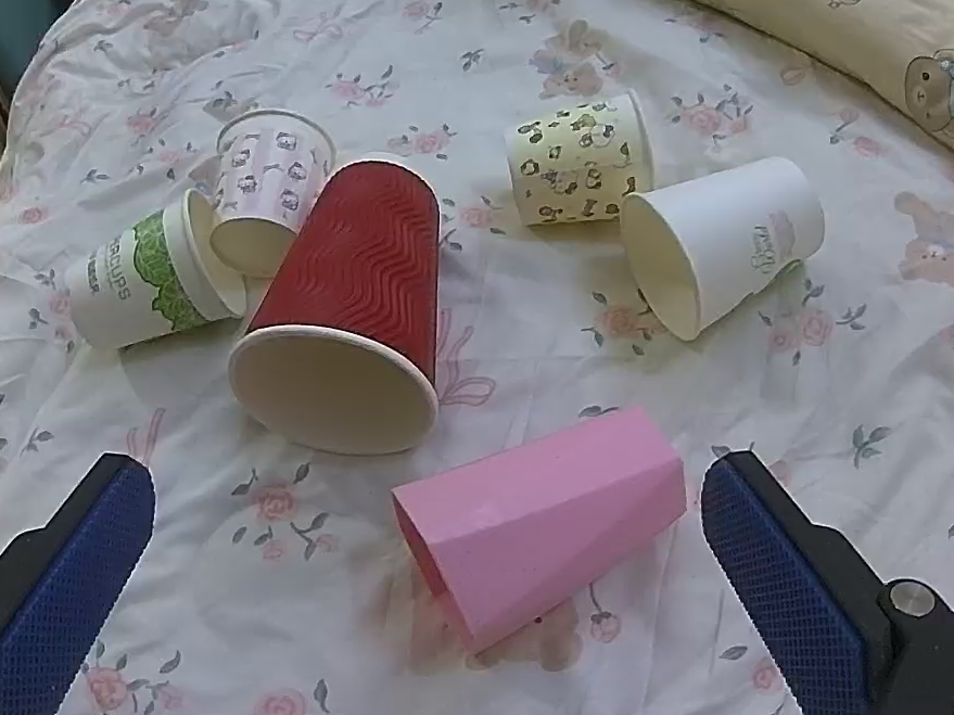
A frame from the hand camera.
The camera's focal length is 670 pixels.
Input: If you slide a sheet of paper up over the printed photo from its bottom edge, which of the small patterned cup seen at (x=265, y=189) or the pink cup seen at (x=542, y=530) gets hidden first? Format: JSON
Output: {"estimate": "the pink cup"}
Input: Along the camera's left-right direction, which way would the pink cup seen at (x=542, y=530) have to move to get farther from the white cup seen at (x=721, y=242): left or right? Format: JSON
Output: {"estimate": "left"}
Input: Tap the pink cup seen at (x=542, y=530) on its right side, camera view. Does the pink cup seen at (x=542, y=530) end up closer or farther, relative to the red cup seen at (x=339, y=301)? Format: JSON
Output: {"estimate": "closer"}
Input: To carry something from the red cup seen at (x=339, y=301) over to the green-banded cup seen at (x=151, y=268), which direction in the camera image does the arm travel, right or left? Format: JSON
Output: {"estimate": "left"}
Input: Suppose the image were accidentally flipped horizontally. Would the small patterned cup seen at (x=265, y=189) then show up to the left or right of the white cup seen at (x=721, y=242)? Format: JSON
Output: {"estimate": "right"}
